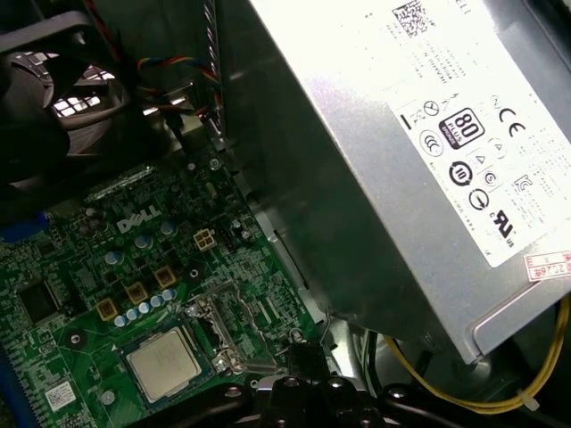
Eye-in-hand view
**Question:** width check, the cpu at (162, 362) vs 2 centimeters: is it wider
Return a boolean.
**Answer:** true

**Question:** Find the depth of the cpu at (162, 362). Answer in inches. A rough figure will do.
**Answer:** 8

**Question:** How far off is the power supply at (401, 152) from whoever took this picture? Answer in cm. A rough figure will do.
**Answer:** 9

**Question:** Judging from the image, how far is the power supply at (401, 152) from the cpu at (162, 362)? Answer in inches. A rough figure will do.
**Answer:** 7

